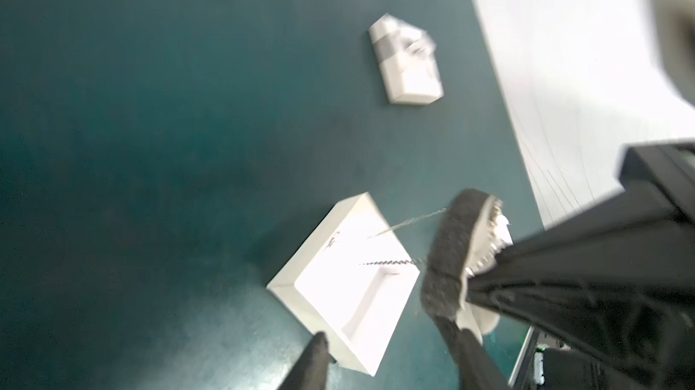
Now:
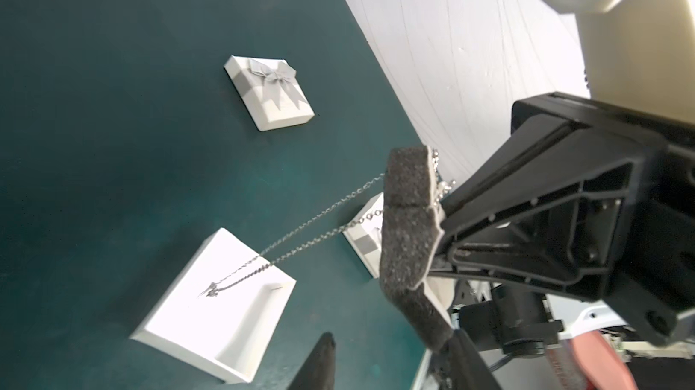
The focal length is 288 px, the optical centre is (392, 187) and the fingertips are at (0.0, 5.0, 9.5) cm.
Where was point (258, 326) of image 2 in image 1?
[370, 310]
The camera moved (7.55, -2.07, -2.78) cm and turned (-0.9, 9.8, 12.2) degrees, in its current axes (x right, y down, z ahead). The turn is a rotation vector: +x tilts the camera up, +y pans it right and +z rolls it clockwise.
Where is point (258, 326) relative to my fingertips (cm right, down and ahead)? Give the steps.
In image 1: (370, 310)
Lens distortion: small
Without the rotation = (370, 310) rotated by (0.9, -9.8, -12.2) degrees = (347, 314)
Disparity in x = 347 - 258 = 89 px
Pixels from centre = 347 - 392 = -45 px
Depth = (focal length * move right - pixels from centre * move ahead) / disparity = (288 * 7.55 - (-45) * (-2.78)) / 89 = (2174.4 - 125.1) / 89 = 2049.3 / 89 = 23.0 cm
Right of the camera: about -10.6 cm
Down from the camera: about 10.4 cm
From the fingertips = (right, down, depth) - fingertips = (-10.6, 10.4, 23.0) - (0.0, 5.0, 9.5) = (-10.6, 5.4, 13.5) cm
Is that point where the fingertips would close? no
